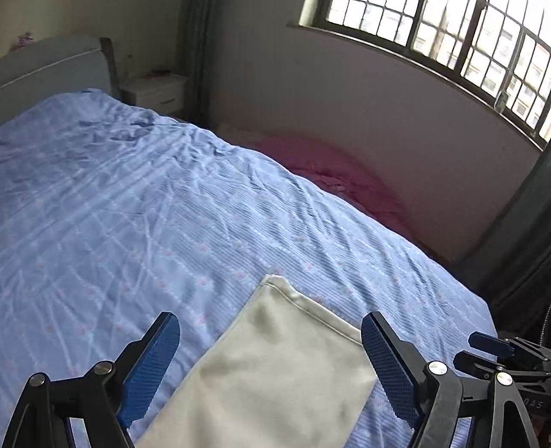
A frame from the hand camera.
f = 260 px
Say which is nearer to the lens: the bed seen at (82,212) or pixel (105,406).
Answer: Pixel (105,406)
Between pixel (210,253) and pixel (157,89), how much farther out is the latter, in mm?
Answer: 977 mm
Which one is less deep in the scene, pixel (216,382) or pixel (433,213)?
Answer: Pixel (216,382)
Determine whether pixel (322,54) is located at a distance greater than 2000 mm from the camera. Return a boolean.
Answer: False
Distance, pixel (322,54) to the bed seen at (82,212), in mm?
Answer: 1280 mm
I want to know how far pixel (219,27) is from the camera. [mm]
Answer: 1317 mm
